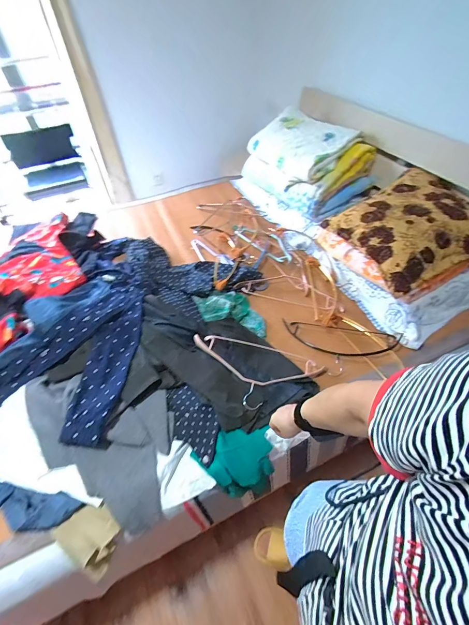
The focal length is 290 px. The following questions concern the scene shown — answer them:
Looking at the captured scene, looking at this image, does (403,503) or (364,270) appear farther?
(364,270)

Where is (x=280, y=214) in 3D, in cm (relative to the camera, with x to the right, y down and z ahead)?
(22.4, -48.0, 143.1)

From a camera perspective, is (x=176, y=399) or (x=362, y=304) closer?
(x=176, y=399)

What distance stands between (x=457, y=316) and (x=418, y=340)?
0.206 metres

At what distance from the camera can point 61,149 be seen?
1971 mm

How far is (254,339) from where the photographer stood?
101.8cm

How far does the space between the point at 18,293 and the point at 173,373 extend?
67.5cm

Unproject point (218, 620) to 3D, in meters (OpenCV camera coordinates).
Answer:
(-0.050, 0.975, 0.927)

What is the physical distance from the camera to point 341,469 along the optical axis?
1.035 m

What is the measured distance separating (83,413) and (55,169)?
6.514 ft

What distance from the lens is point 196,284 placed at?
3.760 feet

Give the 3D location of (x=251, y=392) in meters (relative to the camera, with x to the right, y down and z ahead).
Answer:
(0.052, 0.238, 0.871)

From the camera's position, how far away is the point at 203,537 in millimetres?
1036

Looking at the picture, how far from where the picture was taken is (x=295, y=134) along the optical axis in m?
1.369

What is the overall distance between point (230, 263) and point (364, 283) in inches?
21.73

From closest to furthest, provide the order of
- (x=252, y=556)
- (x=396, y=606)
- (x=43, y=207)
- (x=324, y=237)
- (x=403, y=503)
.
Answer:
1. (x=396, y=606)
2. (x=403, y=503)
3. (x=252, y=556)
4. (x=324, y=237)
5. (x=43, y=207)

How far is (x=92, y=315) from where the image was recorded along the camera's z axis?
950mm

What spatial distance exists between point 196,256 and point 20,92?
1.822m

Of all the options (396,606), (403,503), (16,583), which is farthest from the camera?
(16,583)

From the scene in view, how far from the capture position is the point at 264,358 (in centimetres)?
95.1

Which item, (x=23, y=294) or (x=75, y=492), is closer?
(x=75, y=492)

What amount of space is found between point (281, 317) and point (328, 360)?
0.759 feet

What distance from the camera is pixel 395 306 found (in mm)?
1017
